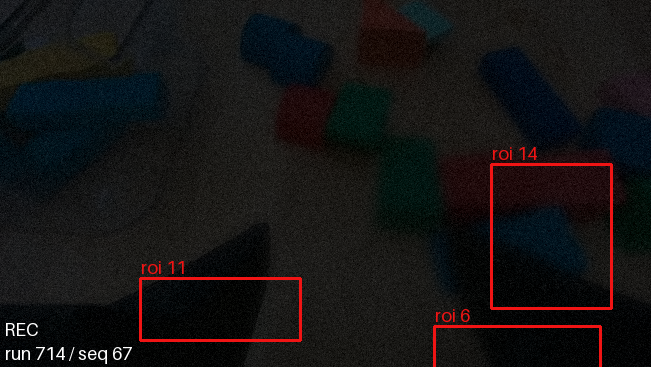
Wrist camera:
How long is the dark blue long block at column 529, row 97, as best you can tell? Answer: About 7.3 cm
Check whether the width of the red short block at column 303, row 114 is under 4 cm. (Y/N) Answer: Y
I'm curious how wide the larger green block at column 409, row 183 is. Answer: About 2.9 cm
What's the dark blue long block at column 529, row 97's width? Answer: About 2.9 cm
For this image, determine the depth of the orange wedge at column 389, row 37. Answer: About 20.8 cm
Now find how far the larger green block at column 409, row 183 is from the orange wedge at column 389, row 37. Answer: About 10.4 cm
